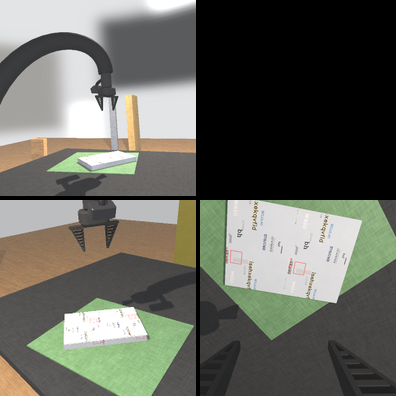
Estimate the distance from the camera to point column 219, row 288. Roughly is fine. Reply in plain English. Point column 219, row 288 appears at a camera distance of 12 in.
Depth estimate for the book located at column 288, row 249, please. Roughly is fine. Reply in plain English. From the lens, the book located at column 288, row 249 is about 10 in away.
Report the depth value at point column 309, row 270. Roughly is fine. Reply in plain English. In camera coordinates, point column 309, row 270 has a depth of 11 in.
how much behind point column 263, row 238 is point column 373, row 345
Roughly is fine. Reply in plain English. The difference in camera distance, point column 373, row 345 minus point column 263, row 238, is 4 in.
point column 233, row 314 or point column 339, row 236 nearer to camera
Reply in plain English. Comparing point column 233, row 314 with point column 339, row 236, the nearer to the camera is point column 339, row 236.
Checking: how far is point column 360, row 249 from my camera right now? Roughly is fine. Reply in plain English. Judging by eye, point column 360, row 249 is 11 in from the camera.
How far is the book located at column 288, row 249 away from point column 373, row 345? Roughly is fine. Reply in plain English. The book located at column 288, row 249 and point column 373, row 345 are 11 in apart.
